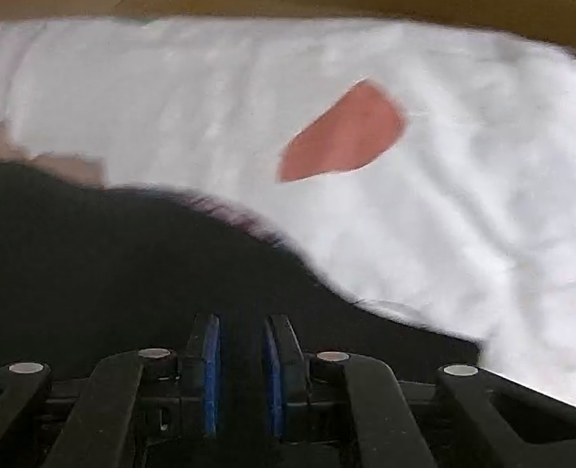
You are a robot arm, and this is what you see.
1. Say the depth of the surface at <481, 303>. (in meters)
Approximately 0.253 m.
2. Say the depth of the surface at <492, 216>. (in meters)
Approximately 0.275 m.
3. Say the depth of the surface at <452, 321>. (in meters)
Approximately 0.251 m.
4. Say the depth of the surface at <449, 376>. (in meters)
Approximately 0.089 m.
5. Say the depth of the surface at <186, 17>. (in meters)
Approximately 0.435 m.
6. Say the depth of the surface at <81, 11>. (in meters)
Approximately 0.484 m.
